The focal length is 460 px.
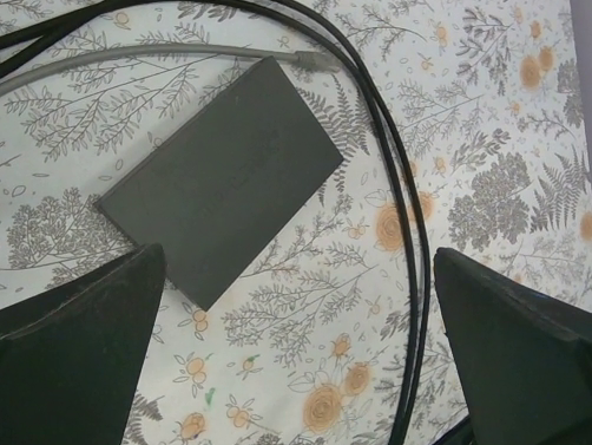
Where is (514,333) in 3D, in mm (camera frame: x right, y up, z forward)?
(45, -23, 94)

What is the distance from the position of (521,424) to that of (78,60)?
294 mm

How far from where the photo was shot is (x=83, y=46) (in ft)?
0.936

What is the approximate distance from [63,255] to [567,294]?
0.602 m

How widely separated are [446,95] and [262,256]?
257 millimetres

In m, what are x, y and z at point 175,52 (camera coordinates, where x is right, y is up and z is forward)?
(-0.082, 0.115, 0.309)

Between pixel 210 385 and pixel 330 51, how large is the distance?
27.7 cm

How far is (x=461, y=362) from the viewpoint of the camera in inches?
4.97

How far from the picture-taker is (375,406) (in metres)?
0.436

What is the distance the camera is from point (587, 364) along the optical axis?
70mm

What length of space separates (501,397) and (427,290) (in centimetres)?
36.2

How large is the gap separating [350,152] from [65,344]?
33.5 cm

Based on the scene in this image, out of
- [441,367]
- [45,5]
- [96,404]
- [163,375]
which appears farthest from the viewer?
[441,367]

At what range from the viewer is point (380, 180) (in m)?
0.422

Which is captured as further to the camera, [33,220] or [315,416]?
[315,416]

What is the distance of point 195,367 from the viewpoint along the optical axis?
340 mm

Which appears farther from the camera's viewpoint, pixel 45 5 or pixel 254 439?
pixel 254 439

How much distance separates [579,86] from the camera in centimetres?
59.9

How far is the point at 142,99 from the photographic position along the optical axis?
1.007 ft

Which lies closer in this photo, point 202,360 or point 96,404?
point 96,404

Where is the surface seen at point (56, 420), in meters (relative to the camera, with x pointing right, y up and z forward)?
(-0.045, -0.037, 0.089)

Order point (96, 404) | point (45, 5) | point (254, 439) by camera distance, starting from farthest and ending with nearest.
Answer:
point (254, 439), point (45, 5), point (96, 404)

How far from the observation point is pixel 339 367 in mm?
410
